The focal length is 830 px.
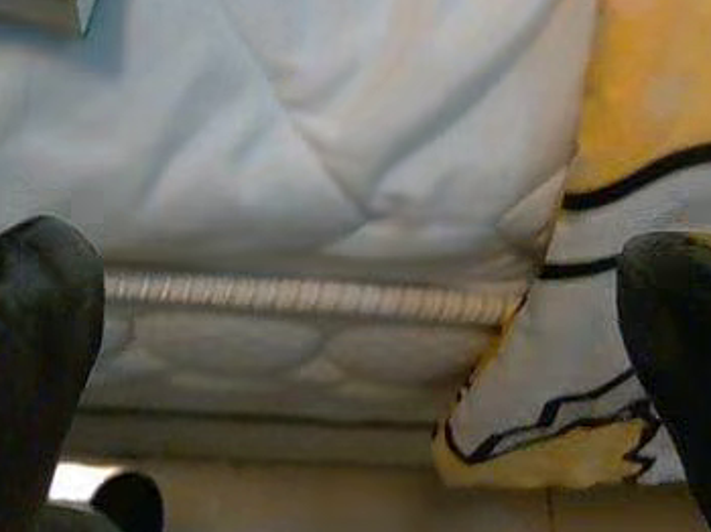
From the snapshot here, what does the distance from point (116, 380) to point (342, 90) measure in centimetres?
18.5

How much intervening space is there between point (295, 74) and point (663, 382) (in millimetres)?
137

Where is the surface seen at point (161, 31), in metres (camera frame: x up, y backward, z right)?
(0.059, -0.200, -0.049)

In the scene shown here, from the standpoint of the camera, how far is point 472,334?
0.972 feet

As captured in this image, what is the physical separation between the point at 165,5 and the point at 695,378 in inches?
6.19

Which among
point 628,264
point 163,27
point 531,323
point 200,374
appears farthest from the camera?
point 200,374

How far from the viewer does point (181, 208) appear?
8.82 inches

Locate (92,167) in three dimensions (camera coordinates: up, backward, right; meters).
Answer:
(0.026, -0.212, -0.070)

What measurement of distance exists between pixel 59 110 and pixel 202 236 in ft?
0.177

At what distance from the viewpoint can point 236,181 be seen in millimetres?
220

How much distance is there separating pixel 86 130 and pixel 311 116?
5.9cm

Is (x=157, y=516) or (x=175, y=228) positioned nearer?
(x=175, y=228)

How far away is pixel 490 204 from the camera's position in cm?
23.4

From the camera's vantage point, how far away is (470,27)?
209mm

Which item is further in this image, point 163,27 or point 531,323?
point 531,323

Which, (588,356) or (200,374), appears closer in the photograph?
(588,356)

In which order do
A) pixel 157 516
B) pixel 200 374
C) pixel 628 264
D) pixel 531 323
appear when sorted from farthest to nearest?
pixel 157 516, pixel 200 374, pixel 531 323, pixel 628 264

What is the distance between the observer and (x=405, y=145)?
8.64 inches

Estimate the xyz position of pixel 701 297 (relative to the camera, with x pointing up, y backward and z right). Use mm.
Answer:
(-3, -87, 35)

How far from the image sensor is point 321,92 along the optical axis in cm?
21.1

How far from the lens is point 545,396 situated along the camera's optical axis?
287 millimetres

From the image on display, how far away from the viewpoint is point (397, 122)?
216 millimetres

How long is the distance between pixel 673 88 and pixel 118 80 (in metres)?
0.140
